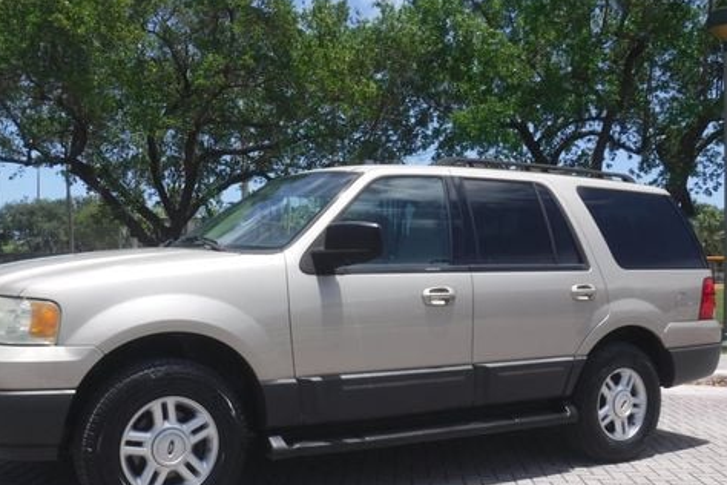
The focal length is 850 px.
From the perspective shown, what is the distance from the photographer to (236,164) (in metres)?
20.6

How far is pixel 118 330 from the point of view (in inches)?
166

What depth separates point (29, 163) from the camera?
60.9ft

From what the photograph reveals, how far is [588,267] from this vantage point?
232 inches

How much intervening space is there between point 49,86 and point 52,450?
13110 millimetres

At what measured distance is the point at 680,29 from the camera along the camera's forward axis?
16.7 metres

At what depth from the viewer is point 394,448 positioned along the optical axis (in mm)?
6390

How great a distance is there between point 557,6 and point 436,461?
45.0 ft

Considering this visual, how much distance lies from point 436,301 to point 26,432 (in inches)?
93.9

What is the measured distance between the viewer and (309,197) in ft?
17.3

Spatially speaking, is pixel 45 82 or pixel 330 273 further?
pixel 45 82

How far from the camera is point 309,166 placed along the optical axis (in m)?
19.4

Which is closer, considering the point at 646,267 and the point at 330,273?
the point at 330,273

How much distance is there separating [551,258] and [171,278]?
2.66m

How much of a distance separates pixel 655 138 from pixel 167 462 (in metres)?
16.1

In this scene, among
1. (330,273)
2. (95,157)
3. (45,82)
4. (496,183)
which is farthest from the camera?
(95,157)

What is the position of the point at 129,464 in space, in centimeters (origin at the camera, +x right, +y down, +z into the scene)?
(-119, 113, 429)

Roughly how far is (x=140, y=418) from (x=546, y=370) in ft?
8.70

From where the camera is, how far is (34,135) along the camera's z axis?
680 inches

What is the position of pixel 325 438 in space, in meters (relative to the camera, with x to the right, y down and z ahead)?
(-0.21, 1.11, 4.82)

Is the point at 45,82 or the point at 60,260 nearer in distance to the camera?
the point at 60,260

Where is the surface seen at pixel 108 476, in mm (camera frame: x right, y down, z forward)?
(-1273, 1165, 4178)

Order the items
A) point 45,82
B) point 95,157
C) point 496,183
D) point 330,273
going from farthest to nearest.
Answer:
1. point 95,157
2. point 45,82
3. point 496,183
4. point 330,273
